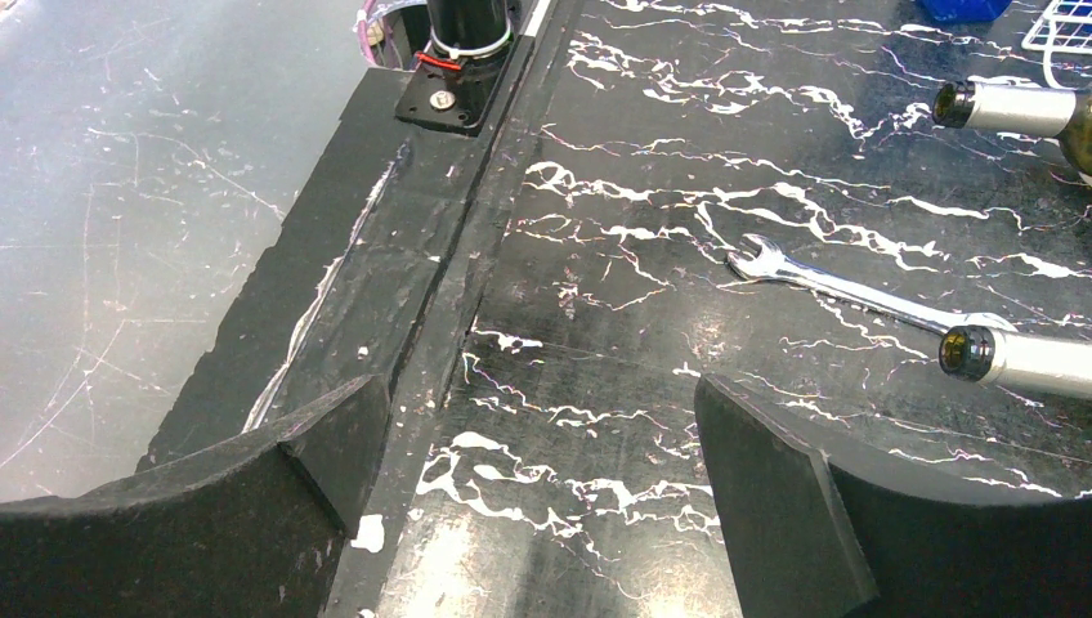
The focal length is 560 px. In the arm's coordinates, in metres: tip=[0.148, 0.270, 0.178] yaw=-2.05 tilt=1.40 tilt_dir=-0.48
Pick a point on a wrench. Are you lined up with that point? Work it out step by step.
Wrench: at (771, 267)
Going straight down, the gripper lands at: (543, 510)
Gap right in the picture: about 0.148 m
Gap up in the picture: about 0.145 m
Picture right, in the arm's axes = (cos(yaw), sin(yaw)) = (cos(-2.05), sin(-2.05)) = (-0.461, -0.887)
Picture up, in the arm's axes = (-sin(yaw), cos(yaw)) = (0.887, -0.461)
Move = gap right * picture right + gap up * picture up = 0.148 * (-0.461, -0.887) + 0.145 * (0.887, -0.461) = (0.060, -0.198) m
Target = tip + move = (0.148, 0.270) + (0.060, -0.198) = (0.208, 0.072) m
Length of the move = sqrt(0.060^2 + (-0.198)^2) = 0.207 m
Lined up (within 0.02 m)? 0.207 >= 0.02, so no
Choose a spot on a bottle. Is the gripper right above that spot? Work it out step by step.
Bottle: at (988, 354)
Going straight down, the gripper lands at: (543, 510)
Gap right in the picture: about 0.216 m
Gap up in the picture: about 0.056 m
Picture right, in the arm's axes = (cos(yaw), sin(yaw)) = (cos(-2.05), sin(-2.05)) = (-0.461, -0.887)
Picture up, in the arm's axes = (-sin(yaw), cos(yaw)) = (0.887, -0.461)
Move = gap right * picture right + gap up * picture up = 0.216 * (-0.461, -0.887) + 0.056 * (0.887, -0.461) = (-0.050, -0.217) m
Target = tip + move = (0.148, 0.270) + (-0.050, -0.217) = (0.098, 0.053) m
Length of the move = sqrt((-0.050)^2 + (-0.217)^2) = 0.223 m
Lined up (within 0.02 m)? 0.223 >= 0.02, so no
